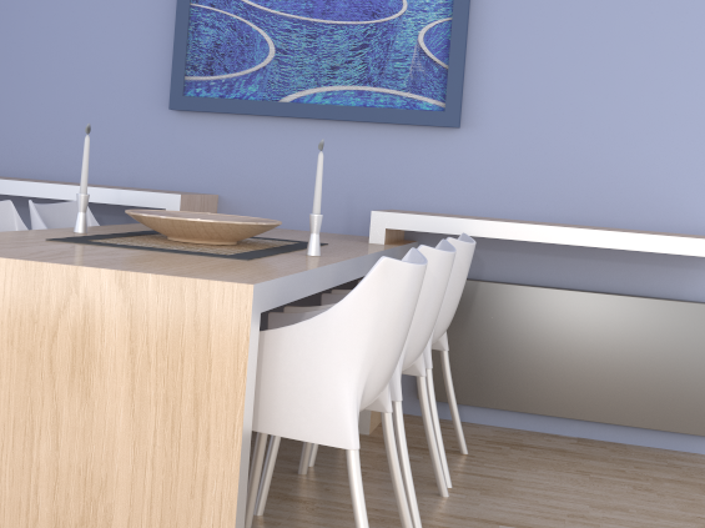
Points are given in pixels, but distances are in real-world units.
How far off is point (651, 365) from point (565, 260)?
0.51 m

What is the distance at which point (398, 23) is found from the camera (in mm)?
4499

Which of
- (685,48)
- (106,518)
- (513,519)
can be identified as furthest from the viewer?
(685,48)

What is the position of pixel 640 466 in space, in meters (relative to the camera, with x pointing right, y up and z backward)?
(1.04, -0.73, -4.14)

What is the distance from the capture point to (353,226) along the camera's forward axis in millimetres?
4657

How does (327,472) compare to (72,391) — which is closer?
(72,391)

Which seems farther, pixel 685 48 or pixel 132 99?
pixel 132 99

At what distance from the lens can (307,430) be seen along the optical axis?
2.48m

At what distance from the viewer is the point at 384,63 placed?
14.8 feet

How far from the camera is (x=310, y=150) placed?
15.4 ft

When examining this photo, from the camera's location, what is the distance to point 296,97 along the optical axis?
4.61 m

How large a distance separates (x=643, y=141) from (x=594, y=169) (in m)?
0.21

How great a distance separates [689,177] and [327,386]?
7.94ft

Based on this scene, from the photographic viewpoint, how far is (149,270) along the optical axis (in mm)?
2436

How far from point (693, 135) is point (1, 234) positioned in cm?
266

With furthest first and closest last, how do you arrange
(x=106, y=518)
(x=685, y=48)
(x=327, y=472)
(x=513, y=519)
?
(x=685, y=48) > (x=327, y=472) > (x=513, y=519) > (x=106, y=518)

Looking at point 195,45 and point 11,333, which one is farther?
point 195,45

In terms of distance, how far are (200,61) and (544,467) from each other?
217 cm

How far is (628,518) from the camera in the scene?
3.45m

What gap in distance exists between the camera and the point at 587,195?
4459 mm

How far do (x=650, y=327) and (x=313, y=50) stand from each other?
1735mm

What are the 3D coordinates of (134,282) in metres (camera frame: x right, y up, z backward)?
(-0.47, -0.04, -2.38)

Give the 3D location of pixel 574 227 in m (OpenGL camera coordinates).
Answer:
(0.80, 0.13, -4.05)
